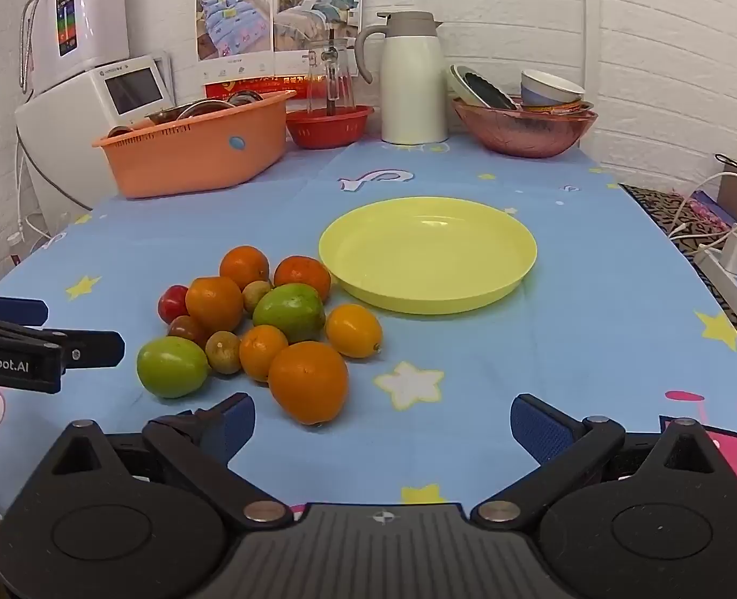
Can you estimate how far the surface at (347, 347) is from the surface at (607, 108)?
A: 44 cm
B: 248 cm
C: 140 cm
D: 78 cm
D
More than 37 cm between the camera and the surface at (83, 158)?
A: No
B: Yes
B
How much further from the camera does the surface at (577, 307) appear to be than the surface at (454, 581)?
A: 23 cm
B: 13 cm
A
How far is the surface at (607, 108) from me, looking through this camera?
A: 33 cm
B: 65 cm
B
Tell me how far into the scene the surface at (179, 350) sits, measured from the camera.
A: 4 cm
B: 7 cm
C: 21 cm
D: 12 cm
C
In the actual world, the surface at (577, 307) is how far from the surface at (83, 158)?
A: 100 cm
B: 198 cm
A
For this image, determine the depth of the surface at (347, 347).
A: 91 cm
B: 180 cm
C: 24 cm
D: 46 cm
C
How far is it from the surface at (54, 170) over to the surface at (454, 581)?
A: 115 cm
B: 230 cm
A
